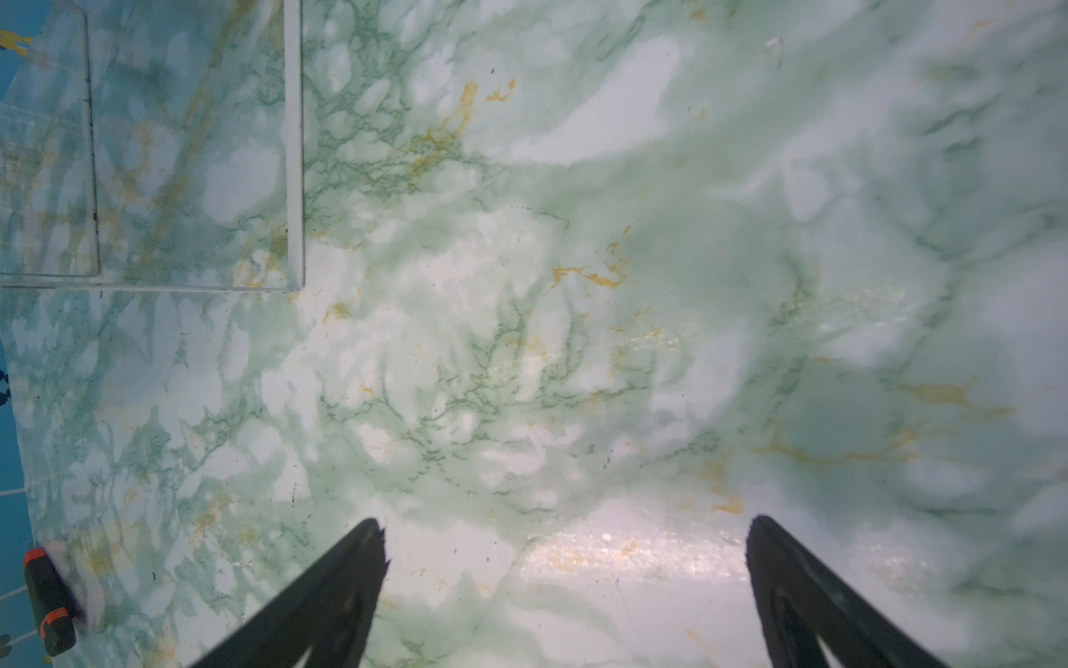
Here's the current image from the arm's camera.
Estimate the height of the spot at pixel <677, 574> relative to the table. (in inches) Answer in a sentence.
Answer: Measured up from the table, the spot at pixel <677, 574> is at 0.0 inches.
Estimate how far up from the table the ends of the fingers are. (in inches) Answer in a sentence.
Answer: The fingertips are 1.8 inches off the table.
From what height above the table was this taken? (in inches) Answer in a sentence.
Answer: The camera is 5.0 inches above the table.
